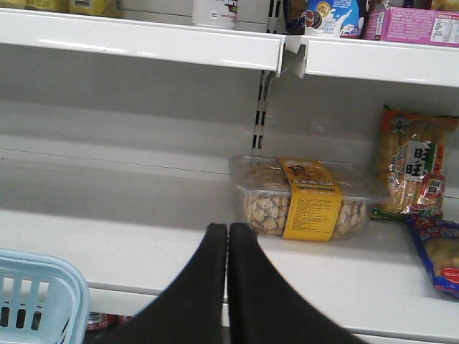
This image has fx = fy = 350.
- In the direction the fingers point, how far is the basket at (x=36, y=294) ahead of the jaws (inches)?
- 8.1 in.
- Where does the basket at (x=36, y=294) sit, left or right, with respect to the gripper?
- Left.
